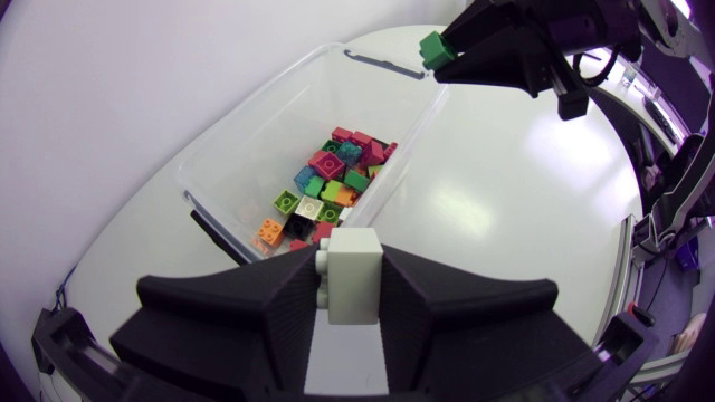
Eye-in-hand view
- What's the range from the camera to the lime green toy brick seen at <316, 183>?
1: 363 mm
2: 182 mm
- 1
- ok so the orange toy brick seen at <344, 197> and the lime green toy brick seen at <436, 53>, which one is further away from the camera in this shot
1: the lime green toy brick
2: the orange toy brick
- 2
